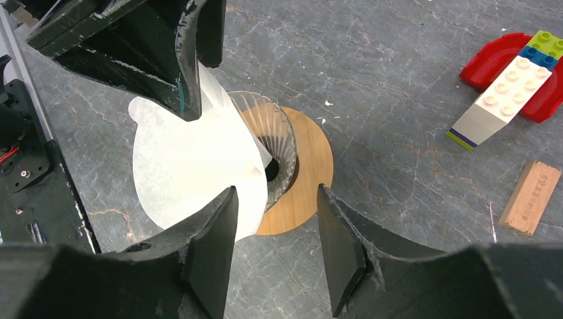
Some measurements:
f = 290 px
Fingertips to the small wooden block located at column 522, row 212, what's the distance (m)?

approximately 0.276m

